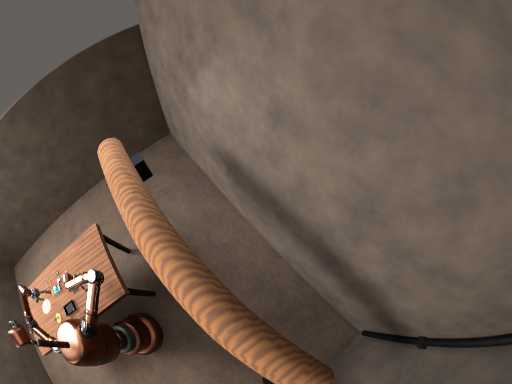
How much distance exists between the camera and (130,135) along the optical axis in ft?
8.504

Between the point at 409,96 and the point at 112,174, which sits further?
the point at 112,174

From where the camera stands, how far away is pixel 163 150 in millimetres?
2999

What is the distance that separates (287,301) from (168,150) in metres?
2.844

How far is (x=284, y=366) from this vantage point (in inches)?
24.09

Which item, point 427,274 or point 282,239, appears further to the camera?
point 282,239

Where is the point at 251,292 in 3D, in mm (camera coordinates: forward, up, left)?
(2044, -1145, 51)

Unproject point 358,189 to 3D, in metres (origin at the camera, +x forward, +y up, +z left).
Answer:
(0.788, 0.011, -0.452)

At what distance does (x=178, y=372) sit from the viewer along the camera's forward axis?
57.46 inches

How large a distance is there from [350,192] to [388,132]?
0.368m

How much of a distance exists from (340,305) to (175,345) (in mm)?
1917

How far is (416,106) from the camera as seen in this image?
39.8 centimetres

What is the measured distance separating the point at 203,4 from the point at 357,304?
2498 millimetres

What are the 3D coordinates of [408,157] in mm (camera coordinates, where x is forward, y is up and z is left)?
(512, 115, -509)

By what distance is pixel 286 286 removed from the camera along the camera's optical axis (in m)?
2.094

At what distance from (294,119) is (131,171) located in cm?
100.6

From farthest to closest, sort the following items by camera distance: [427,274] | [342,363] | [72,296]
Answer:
1. [342,363]
2. [72,296]
3. [427,274]

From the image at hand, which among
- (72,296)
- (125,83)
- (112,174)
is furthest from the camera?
(125,83)

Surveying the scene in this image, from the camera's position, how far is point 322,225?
1190 millimetres

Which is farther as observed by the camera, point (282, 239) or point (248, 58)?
point (282, 239)

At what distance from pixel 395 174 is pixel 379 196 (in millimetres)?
143

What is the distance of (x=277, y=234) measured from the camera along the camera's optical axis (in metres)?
1.936

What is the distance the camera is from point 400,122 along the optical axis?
472mm
